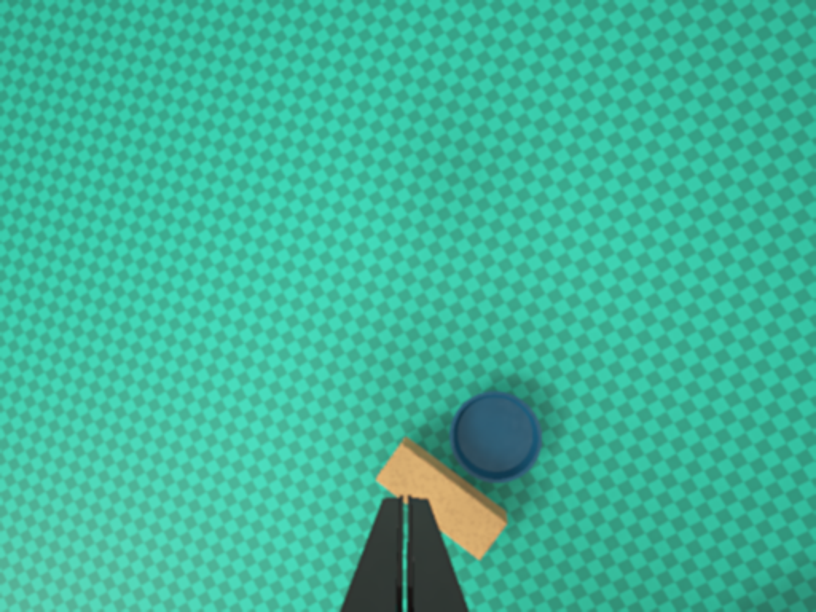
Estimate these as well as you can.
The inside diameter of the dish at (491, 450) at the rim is 51 millimeters.
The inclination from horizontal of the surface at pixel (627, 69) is 0°.
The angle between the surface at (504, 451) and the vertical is 90°.
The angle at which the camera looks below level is 83°.
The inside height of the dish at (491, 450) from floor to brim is 7 millimeters.
